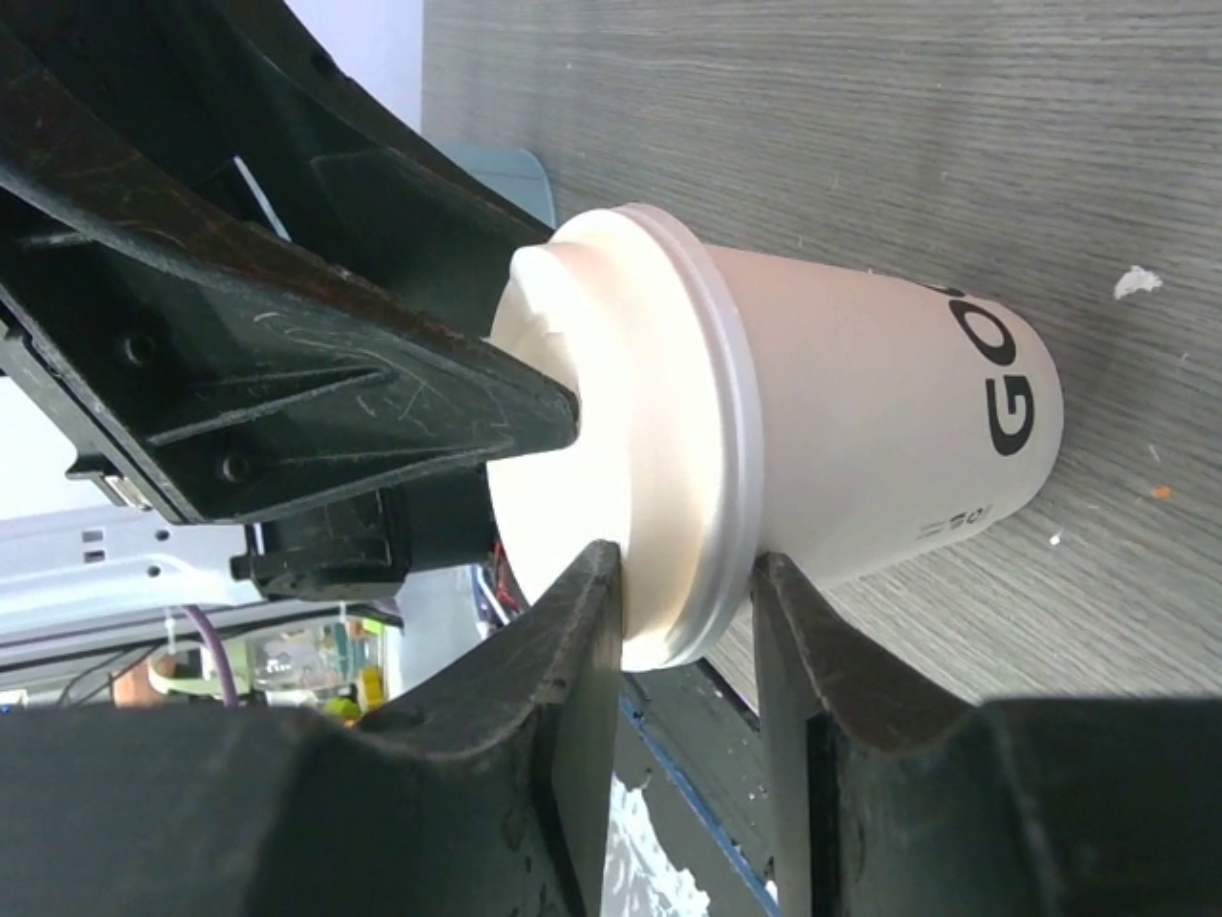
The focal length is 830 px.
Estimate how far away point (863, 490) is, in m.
0.151
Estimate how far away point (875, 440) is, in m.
0.151
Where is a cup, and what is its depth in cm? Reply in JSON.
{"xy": [821, 402], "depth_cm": 14.2}
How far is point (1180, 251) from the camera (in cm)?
17.0
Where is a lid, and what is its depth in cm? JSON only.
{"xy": [619, 319], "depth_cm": 13.3}
